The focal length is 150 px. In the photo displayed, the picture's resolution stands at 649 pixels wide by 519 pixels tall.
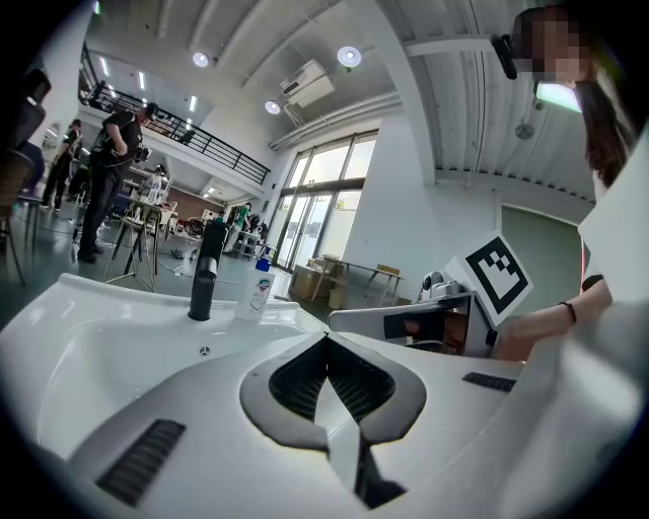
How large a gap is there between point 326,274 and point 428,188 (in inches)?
85.62

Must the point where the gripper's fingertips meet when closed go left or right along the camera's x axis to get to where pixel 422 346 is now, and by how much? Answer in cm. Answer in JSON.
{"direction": "right", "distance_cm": 7.5}

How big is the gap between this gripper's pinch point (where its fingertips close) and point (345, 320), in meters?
0.036

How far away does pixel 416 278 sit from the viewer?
2.035m

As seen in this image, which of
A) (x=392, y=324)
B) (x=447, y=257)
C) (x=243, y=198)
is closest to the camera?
(x=392, y=324)

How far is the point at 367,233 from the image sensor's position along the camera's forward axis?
2620 millimetres

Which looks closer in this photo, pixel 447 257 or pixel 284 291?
pixel 447 257

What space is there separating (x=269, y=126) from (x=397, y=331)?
736.9cm

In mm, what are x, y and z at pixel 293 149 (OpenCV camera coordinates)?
(-1206, -3973, 4930)

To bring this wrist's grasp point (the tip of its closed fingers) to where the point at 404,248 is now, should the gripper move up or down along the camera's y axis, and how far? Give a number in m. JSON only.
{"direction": "up", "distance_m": 0.178}

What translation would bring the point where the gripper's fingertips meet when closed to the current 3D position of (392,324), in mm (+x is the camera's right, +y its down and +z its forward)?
(50, 6, 10)

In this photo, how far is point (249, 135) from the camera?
14.689 feet

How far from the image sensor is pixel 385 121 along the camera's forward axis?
2.785 m

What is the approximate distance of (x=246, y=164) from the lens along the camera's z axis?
484.6 centimetres

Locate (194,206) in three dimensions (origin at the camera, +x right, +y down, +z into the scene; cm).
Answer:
(-569.6, -219.0, 524.3)

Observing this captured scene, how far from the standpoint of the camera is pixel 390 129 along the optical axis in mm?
2665

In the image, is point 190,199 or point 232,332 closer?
point 232,332

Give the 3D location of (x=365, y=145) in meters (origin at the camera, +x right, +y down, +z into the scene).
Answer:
(1.027, -2.923, 3.438)

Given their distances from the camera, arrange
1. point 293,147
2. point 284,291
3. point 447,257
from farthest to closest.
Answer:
point 293,147 → point 284,291 → point 447,257

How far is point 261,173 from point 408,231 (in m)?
5.753

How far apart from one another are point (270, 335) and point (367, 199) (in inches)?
113.58

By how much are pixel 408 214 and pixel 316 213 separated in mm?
2335

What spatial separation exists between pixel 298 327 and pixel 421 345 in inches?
11.72

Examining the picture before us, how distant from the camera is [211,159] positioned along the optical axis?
376.8 cm

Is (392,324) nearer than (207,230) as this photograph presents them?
Yes

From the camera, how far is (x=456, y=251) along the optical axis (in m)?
1.749

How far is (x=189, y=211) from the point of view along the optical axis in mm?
5131
